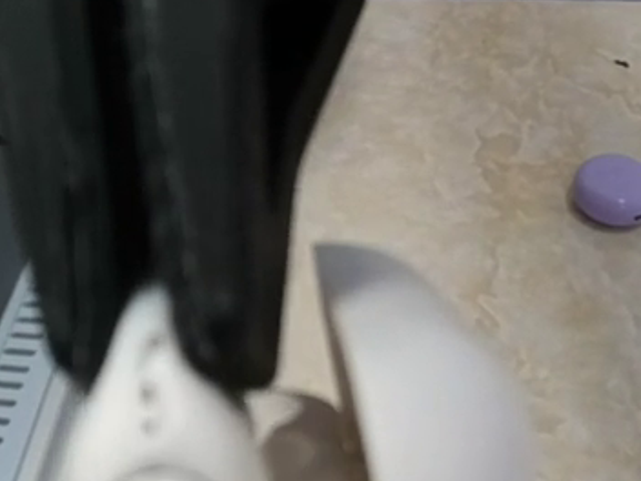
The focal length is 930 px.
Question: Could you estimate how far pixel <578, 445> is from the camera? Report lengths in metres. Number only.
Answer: 0.415

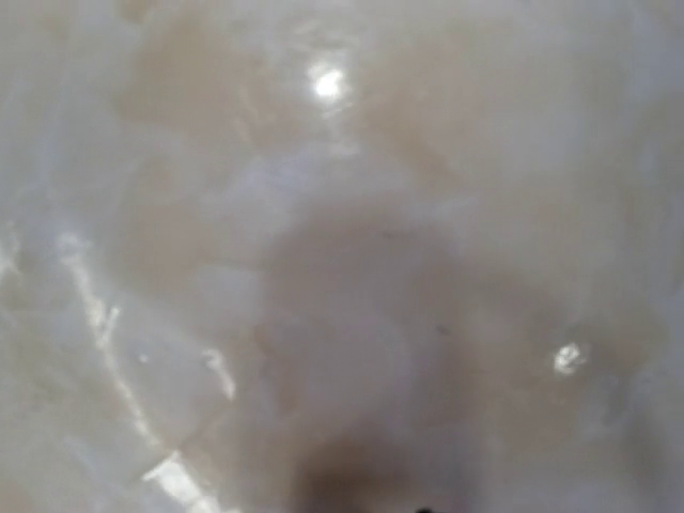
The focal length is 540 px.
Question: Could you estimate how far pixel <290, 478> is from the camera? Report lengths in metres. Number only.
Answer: 0.104

